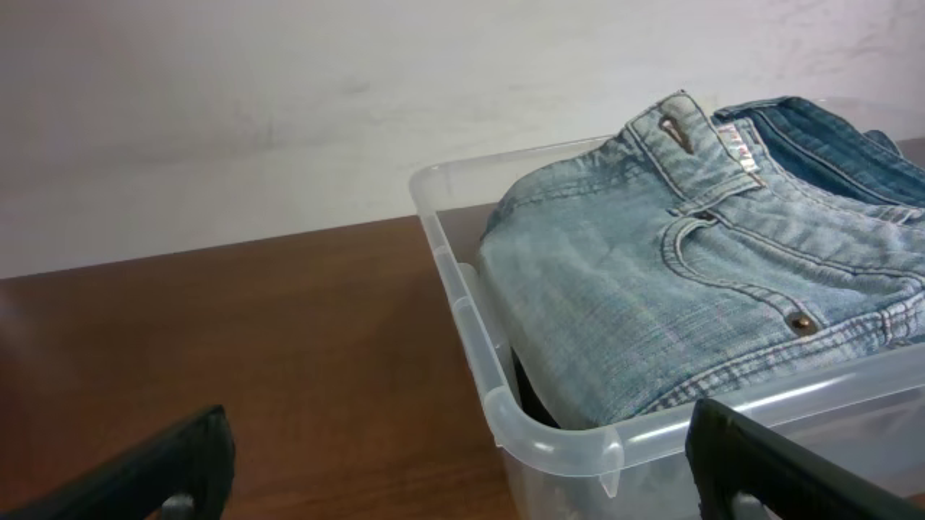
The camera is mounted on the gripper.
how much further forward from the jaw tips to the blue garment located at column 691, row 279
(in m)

0.108 m

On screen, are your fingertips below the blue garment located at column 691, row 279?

Yes

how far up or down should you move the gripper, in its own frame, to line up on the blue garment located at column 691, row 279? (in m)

Down 0.024 m

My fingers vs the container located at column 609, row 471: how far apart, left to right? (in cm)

Right 4.5 cm

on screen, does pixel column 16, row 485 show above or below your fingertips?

Below

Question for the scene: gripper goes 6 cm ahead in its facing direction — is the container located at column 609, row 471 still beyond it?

No

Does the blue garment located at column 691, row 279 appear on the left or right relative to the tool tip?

Right

